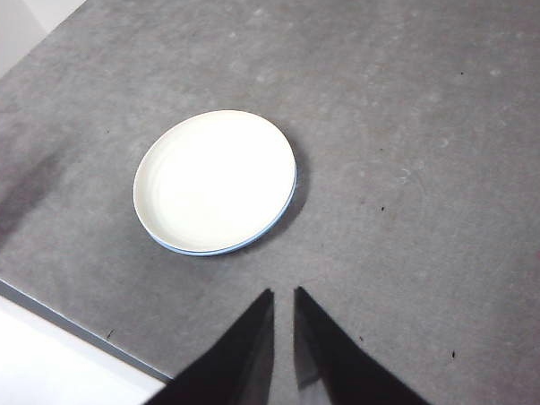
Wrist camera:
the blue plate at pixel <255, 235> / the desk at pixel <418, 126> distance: 250 millimeters.
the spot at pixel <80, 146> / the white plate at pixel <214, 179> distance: 249 millimeters.
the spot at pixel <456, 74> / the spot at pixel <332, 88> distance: 165 millimeters.
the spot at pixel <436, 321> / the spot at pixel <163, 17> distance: 716 millimeters.
